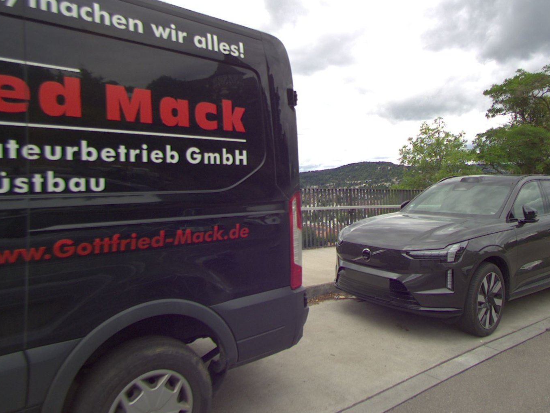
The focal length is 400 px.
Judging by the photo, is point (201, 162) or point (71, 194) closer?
point (71, 194)

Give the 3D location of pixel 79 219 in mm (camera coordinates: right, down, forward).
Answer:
(-864, 53, 1880)

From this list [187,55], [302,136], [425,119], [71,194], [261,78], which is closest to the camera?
[71,194]

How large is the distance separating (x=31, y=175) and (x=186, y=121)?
74cm

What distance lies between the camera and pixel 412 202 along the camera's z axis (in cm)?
579

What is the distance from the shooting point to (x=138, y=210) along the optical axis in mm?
2017

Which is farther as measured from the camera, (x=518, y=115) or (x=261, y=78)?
(x=518, y=115)

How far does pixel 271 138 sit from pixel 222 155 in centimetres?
34

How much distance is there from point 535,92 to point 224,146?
78.8 ft

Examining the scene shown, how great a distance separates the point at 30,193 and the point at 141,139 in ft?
1.71

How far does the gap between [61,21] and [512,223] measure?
15.0 feet

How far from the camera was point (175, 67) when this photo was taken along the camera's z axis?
7.14ft

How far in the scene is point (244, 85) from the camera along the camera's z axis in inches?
94.4

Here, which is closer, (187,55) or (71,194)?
(71,194)

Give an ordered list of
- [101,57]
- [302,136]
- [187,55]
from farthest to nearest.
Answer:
1. [302,136]
2. [187,55]
3. [101,57]

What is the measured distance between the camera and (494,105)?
2331 centimetres

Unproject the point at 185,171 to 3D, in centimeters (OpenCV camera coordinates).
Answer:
(-46, -18, 216)

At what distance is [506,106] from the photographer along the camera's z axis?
2346cm

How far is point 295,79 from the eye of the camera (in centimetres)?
262

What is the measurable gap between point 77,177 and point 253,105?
1.09 m

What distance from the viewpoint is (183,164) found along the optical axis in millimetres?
2154

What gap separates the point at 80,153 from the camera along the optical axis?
74.4 inches

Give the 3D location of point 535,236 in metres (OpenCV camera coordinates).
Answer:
(3.12, 0.35, 4.59)
